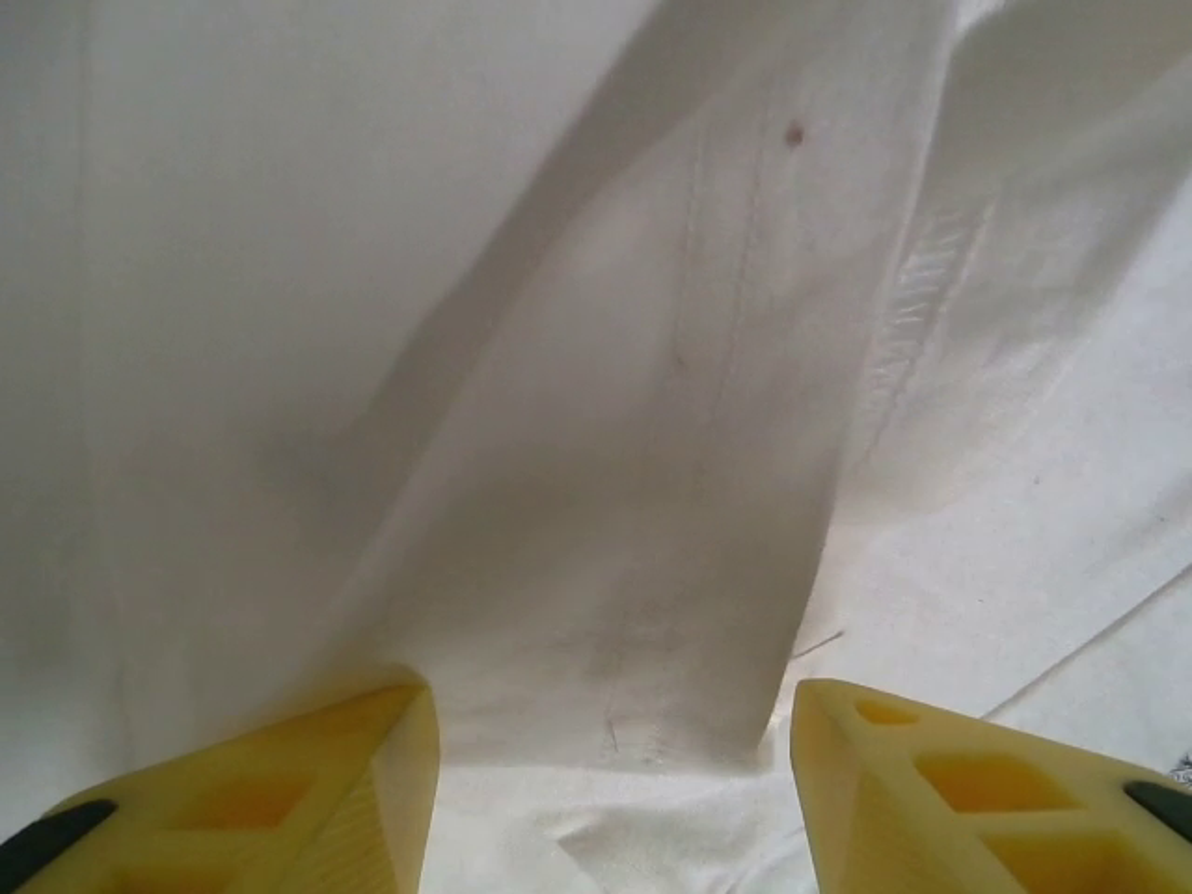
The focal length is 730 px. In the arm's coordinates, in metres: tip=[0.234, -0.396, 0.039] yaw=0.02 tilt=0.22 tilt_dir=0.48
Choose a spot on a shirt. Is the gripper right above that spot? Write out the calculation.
Shirt: at (557, 373)
Going straight down, the gripper lands at: (587, 623)
Gap right in the image ≈ -0.002 m
Gap up in the image ≈ 0.040 m
Image right, in the arm's axes = (cos(yaw), sin(yaw)) = (cos(0.02), sin(0.02)) = (1.000, 0.020)
Image up, in the arm's axes = (-sin(yaw), cos(yaw)) = (-0.020, 1.000)
Move = gap right · image right + gap up · image up = -0.002 · (1.000, 0.020) + 0.040 · (-0.020, 1.000) = (-0.003, 0.040) m
New position = tip + move = (0.234, -0.396) + (-0.003, 0.040) = (0.231, -0.356) m
Distance to move = √((-0.003)² + 0.040²) = 0.040 m
Lined up (within 0.02 m)? 0.040 ≥ 0.02, so no
